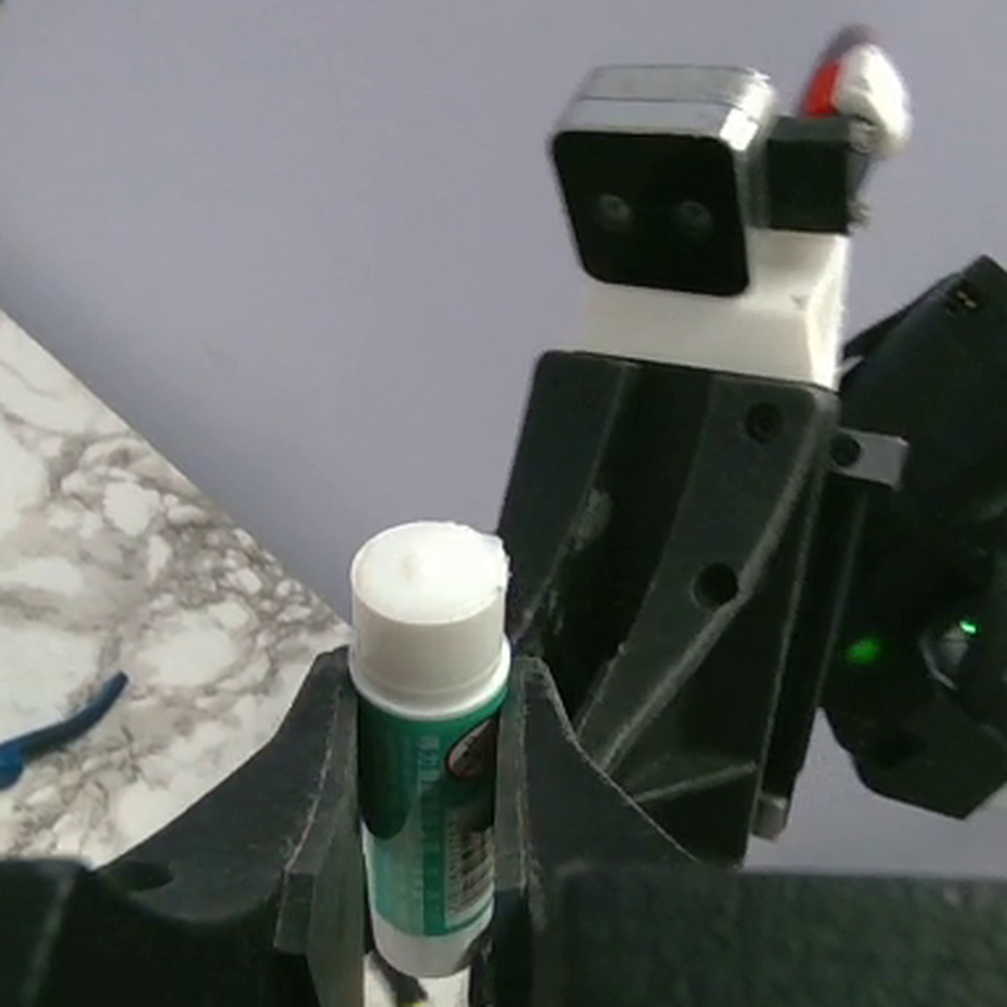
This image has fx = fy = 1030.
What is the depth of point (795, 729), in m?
0.224
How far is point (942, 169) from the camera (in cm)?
61.7
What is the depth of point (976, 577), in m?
0.278
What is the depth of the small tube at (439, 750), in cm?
10.5
